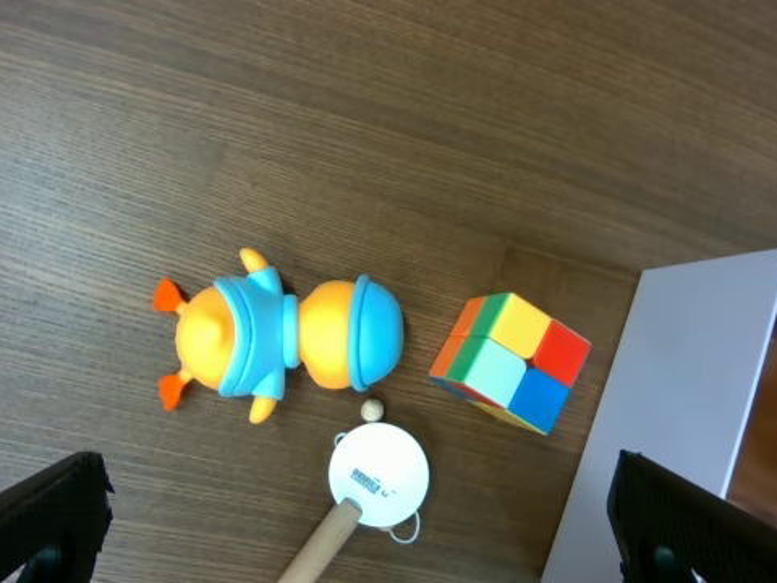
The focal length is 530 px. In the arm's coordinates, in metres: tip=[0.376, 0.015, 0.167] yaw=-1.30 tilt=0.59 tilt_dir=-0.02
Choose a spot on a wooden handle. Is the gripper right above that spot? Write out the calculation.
Wooden handle: pixel (334, 531)
Spot straight below the gripper: (292, 392)
Gap right in the picture: about 0.021 m
Gap up in the picture: about -0.066 m
Picture right, in the arm's axes = (cos(yaw), sin(yaw)) = (cos(-1.30), sin(-1.30)) = (0.267, -0.964)
Picture up, in the arm's axes = (-sin(yaw), cos(yaw)) = (0.964, 0.267)
Move = gap right * picture right + gap up * picture up = 0.021 * (0.267, -0.964) + (-0.066) * (0.964, 0.267) = (-0.058, -0.038) m
Target = tip + move = (0.376, 0.015) + (-0.058, -0.038) = (0.318, -0.023) m
Length of the move = sqrt((-0.058)^2 + (-0.038)^2) = 0.069 m
Lined up (within 0.02 m)? 0.069 >= 0.02, so no
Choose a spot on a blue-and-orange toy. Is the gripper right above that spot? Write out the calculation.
Blue-and-orange toy: pixel (248, 334)
Spot straight below the gripper: (292, 392)
Gap right in the picture: about -0.022 m
Gap up in the picture: about 0.029 m
Picture right, in the arm's axes = (cos(yaw), sin(yaw)) = (cos(-1.30), sin(-1.30)) = (0.267, -0.964)
Picture up, in the arm's axes = (-sin(yaw), cos(yaw)) = (0.964, 0.267)
Move = gap right * picture right + gap up * picture up = -0.022 * (0.267, -0.964) + 0.029 * (0.964, 0.267) = (0.022, 0.029) m
Target = tip + move = (0.376, 0.015) + (0.022, 0.029) = (0.398, 0.044) m
Length of the move = sqrt(0.022^2 + 0.029^2) = 0.036 m
Lined up (within 0.02 m)? 0.036 >= 0.02, so no
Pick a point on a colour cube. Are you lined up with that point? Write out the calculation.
Colour cube: pixel (510, 358)
Spot straight below the gripper: (292, 392)
Gap right in the picture: about 0.097 m
Gap up in the picture: about 0.020 m
Picture right, in the arm's axes = (cos(yaw), sin(yaw)) = (cos(-1.30), sin(-1.30)) = (0.267, -0.964)
Picture up, in the arm's axes = (-sin(yaw), cos(yaw)) = (0.964, 0.267)
Move = gap right * picture right + gap up * picture up = 0.097 * (0.267, -0.964) + 0.020 * (0.964, 0.267) = (0.045, -0.088) m
Target = tip + move = (0.376, 0.015) + (0.045, -0.088) = (0.421, -0.073) m
Length of the move = sqrt(0.045^2 + (-0.088)^2) = 0.099 m
Lined up (within 0.02 m)? 0.099 >= 0.02, so no
